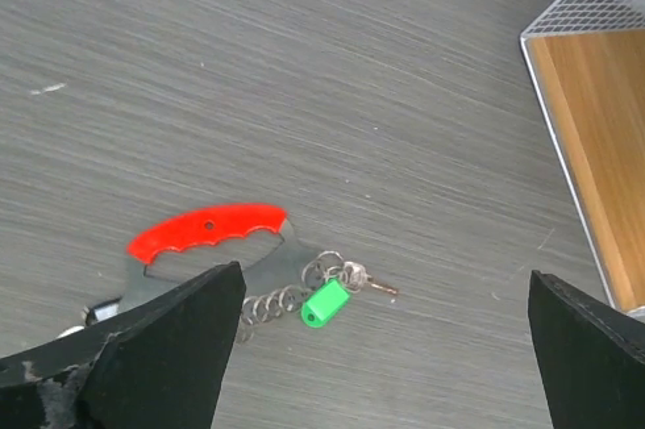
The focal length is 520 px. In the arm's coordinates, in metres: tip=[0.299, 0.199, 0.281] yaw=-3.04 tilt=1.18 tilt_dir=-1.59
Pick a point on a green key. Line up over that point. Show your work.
Green key: at (325, 300)
Where the gripper would land: (291, 339)
Gap right in the picture ≈ 0.024 m
Gap up in the picture ≈ 0.031 m
Picture right, in the arm's axes = (cos(yaw), sin(yaw)) = (cos(-3.04), sin(-3.04)) = (-0.995, -0.101)
Picture up, in the arm's axes = (-sin(yaw), cos(yaw)) = (0.101, -0.995)
Move = gap right * picture right + gap up * picture up = 0.024 * (-0.995, -0.101) + 0.031 * (0.101, -0.995) = (-0.021, -0.033) m
Target = tip + move = (0.299, 0.199) + (-0.021, -0.033) = (0.278, 0.166) m
Length of the move = sqrt((-0.021)^2 + (-0.033)^2) = 0.039 m
Lined up before the move (within 0.02 m)? 0.039 >= 0.02, so no
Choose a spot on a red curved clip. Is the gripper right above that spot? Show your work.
Red curved clip: at (208, 229)
Where the gripper would land: (291, 339)
Gap right in the picture ≈ -0.067 m
Gap up in the picture ≈ 0.079 m
Picture right, in the arm's axes = (cos(yaw), sin(yaw)) = (cos(-3.04), sin(-3.04)) = (-0.995, -0.101)
Picture up, in the arm's axes = (-sin(yaw), cos(yaw)) = (0.101, -0.995)
Move = gap right * picture right + gap up * picture up = -0.067 * (-0.995, -0.101) + 0.079 * (0.101, -0.995) = (0.075, -0.072) m
Target = tip + move = (0.299, 0.199) + (0.075, -0.072) = (0.374, 0.127) m
Length of the move = sqrt(0.075^2 + (-0.072)^2) = 0.104 m
Lined up (within 0.02 m)? 0.104 >= 0.02, so no
